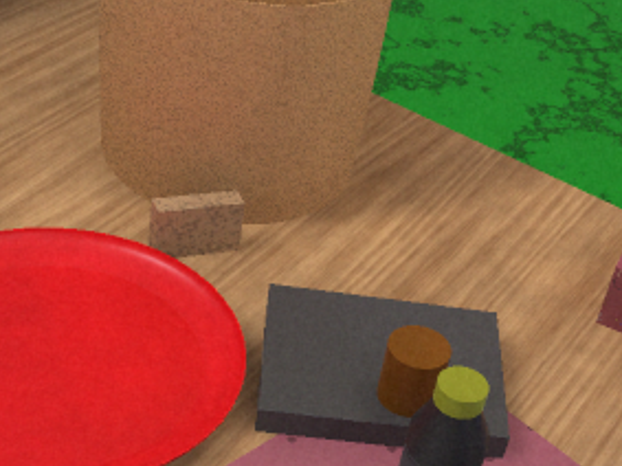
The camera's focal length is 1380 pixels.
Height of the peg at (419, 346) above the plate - 4.4cm
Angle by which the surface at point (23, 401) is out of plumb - 90°
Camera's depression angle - 37°
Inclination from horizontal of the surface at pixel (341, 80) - 88°
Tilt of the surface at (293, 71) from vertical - 1°
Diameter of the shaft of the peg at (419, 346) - 4.2cm
